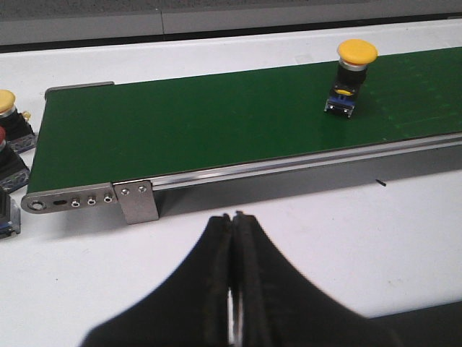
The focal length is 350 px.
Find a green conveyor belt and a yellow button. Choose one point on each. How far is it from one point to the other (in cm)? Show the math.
Green conveyor belt: pixel (156, 128), depth ≈ 37.9 cm
Yellow button: pixel (355, 50), depth ≈ 34.7 cm
Offset in the image plane ≈ 21.4 cm
Depth offset = 37.9 - 34.7 = 3.2 cm
Distance = √(offset in the image plane² + depth offset²) = √(21.4² + 3.2²) = 21.6 cm
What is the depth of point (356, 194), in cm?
41.1
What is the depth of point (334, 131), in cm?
37.9
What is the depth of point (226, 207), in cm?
39.8
